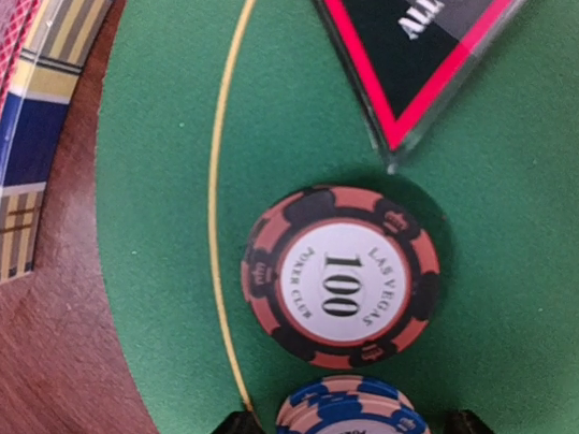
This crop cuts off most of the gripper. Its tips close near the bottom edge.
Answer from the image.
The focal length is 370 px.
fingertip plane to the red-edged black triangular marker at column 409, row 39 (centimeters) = 1.1
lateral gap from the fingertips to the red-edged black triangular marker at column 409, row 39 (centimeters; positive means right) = 1.1
